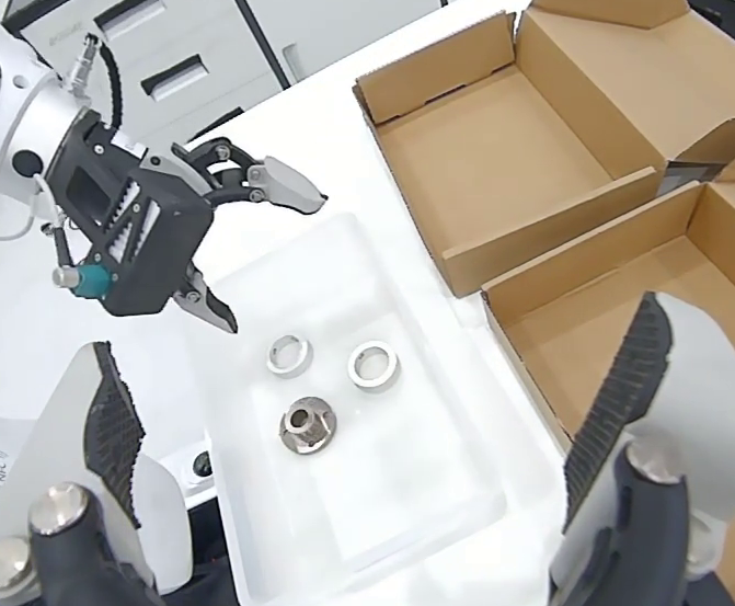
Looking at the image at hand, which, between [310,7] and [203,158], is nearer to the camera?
[203,158]

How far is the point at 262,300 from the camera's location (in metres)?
0.62

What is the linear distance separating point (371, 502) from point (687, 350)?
409 mm

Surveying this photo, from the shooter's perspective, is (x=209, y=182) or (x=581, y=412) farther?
(x=581, y=412)

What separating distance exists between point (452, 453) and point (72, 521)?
40.6 cm

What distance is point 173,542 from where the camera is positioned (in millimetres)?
539

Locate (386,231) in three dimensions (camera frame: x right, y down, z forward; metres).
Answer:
(0.016, -0.082, 0.609)

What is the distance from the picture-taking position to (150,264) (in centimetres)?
25.0

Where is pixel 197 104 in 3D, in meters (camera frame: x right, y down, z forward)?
(-0.341, -0.391, 1.052)

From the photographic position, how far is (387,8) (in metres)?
1.02

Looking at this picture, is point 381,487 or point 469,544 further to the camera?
point 381,487

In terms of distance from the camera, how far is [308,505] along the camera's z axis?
1.546ft

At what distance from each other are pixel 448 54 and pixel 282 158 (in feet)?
0.86

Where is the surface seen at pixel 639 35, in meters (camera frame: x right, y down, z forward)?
(0.357, -0.357, 0.675)

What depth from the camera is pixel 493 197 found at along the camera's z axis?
582 millimetres

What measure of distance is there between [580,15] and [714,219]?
1.222ft

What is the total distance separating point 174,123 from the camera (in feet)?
3.51

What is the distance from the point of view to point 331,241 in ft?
2.06

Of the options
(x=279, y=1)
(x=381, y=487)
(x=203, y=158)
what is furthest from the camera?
(x=279, y=1)

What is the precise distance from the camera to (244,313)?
0.62m

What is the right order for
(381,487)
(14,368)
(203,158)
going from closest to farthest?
1. (203,158)
2. (381,487)
3. (14,368)

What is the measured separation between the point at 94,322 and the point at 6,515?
1935 millimetres

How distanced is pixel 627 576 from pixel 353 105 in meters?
0.75
